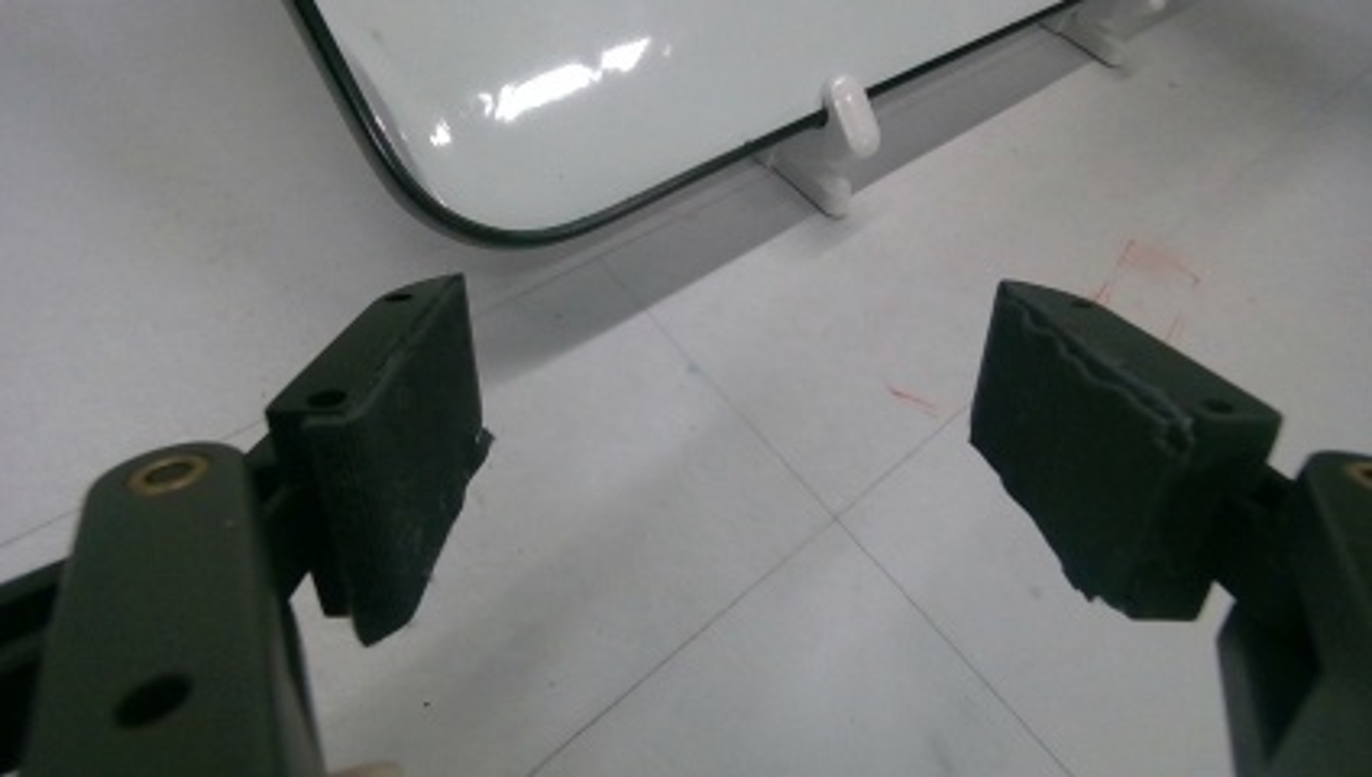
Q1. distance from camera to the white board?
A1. ~5.8 inches

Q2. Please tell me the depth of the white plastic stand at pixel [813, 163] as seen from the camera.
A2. ~8.1 inches

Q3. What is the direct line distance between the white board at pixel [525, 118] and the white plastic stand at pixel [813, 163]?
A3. ~3.6 inches

